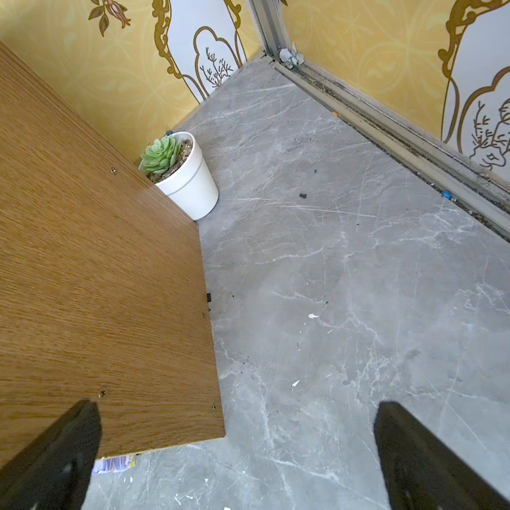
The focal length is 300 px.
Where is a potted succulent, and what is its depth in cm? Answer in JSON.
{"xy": [174, 166], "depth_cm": 39.6}
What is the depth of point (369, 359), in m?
0.288
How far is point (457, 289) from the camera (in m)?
0.282
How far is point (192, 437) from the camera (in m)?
0.263
